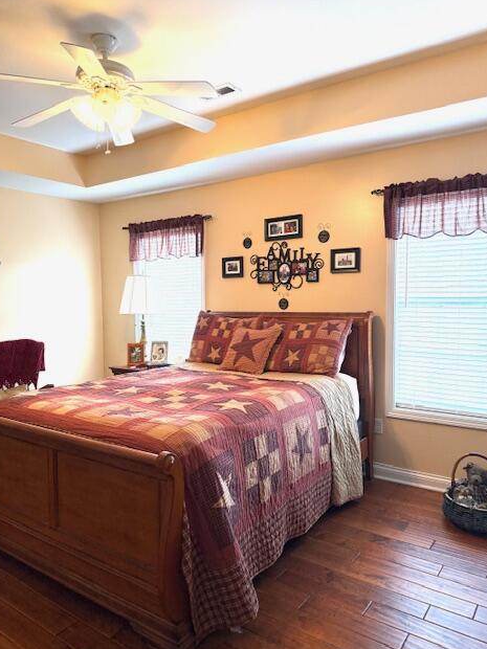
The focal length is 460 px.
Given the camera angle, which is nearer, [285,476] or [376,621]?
[376,621]

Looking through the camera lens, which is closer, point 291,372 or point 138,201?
point 291,372

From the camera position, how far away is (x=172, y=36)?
2.35 metres

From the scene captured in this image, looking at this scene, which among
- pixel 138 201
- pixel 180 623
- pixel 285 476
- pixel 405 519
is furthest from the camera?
pixel 138 201

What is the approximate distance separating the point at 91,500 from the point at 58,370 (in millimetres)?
3108

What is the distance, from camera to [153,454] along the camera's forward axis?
1654 mm

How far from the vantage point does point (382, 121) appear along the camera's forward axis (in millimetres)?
2794

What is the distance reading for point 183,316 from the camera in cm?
455

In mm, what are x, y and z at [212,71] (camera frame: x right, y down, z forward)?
(-186, -1500, 2738)

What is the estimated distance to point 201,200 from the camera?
14.1ft

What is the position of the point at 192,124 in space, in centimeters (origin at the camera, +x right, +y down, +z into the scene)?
(-28, -110, 253)

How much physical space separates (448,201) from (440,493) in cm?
195

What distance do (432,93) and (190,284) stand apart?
263 cm

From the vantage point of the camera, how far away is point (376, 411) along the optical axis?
11.2 ft

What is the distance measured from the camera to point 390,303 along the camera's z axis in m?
3.34

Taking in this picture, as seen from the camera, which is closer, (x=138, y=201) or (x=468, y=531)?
(x=468, y=531)

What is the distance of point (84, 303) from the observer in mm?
4967

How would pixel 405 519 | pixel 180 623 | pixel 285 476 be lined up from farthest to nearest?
pixel 405 519 → pixel 285 476 → pixel 180 623

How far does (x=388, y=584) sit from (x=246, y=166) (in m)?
2.98

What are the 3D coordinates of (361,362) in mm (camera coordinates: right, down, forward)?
(842, 272, 3286)

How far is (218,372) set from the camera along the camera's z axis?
333 centimetres

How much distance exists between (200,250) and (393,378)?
205 cm

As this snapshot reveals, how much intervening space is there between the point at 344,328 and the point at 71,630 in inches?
90.2
